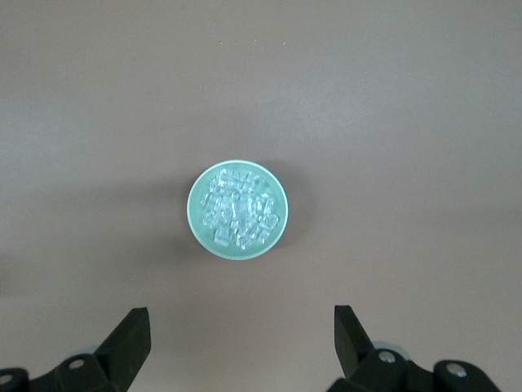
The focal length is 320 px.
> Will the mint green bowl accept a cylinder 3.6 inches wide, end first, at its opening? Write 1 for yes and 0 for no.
1
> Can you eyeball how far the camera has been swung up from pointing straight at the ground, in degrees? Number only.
9
